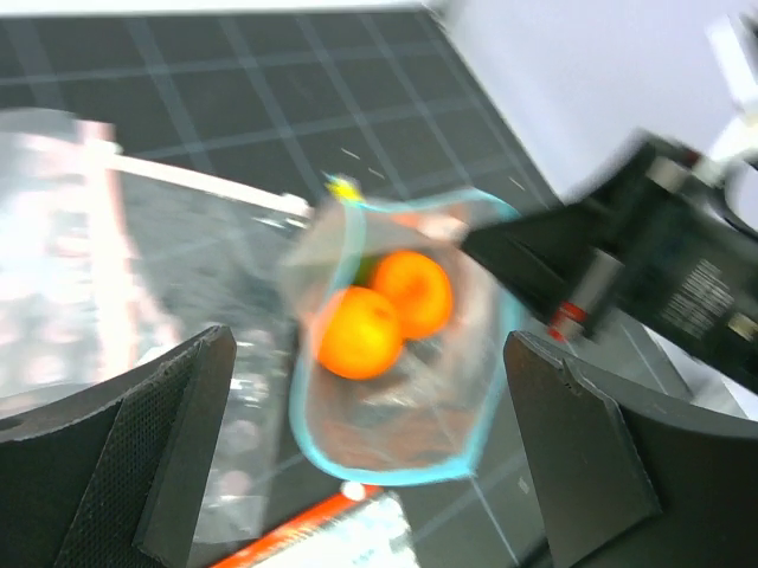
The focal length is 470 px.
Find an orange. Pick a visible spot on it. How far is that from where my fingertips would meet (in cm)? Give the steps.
Where the fingertips would meet: pixel (369, 343), depth ≈ 14.9 cm
Orange: pixel (357, 328), depth ≈ 37.3 cm
Ahead = object depth − fingertip depth = 37.3 − 14.9 = 22.4 cm
Right of the fingertips ≈ -1.5 cm
Down from the fingertips ≈ 1.5 cm
Straight-line distance = √(ahead² + right² + down²) = √(22.4² + (-1.5)² + 1.5²) = 22.5 cm
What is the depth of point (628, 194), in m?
0.199
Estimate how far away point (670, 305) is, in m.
0.196
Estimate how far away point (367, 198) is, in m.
0.534
